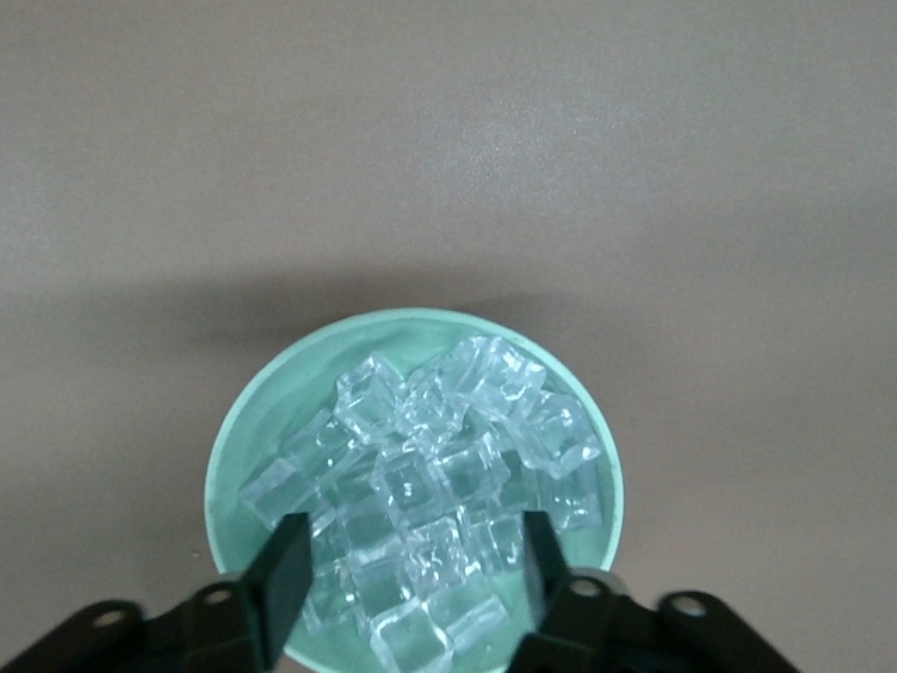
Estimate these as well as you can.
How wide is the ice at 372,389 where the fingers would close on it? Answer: 25 mm
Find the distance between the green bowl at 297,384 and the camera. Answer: 175 mm
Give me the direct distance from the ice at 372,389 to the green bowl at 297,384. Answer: 24 mm
